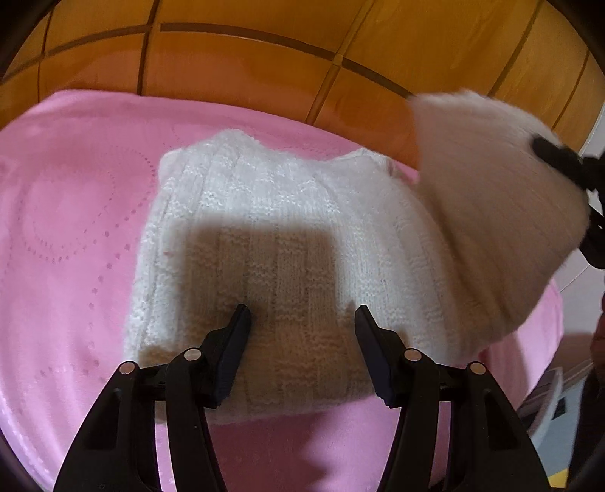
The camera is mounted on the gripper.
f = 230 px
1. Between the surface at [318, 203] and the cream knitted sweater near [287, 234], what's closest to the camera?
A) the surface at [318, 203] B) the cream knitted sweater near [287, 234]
B
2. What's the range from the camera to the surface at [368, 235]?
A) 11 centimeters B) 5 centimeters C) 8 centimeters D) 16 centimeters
D
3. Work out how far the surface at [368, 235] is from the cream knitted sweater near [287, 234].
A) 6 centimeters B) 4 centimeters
A
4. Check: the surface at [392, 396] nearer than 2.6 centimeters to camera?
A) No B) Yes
A
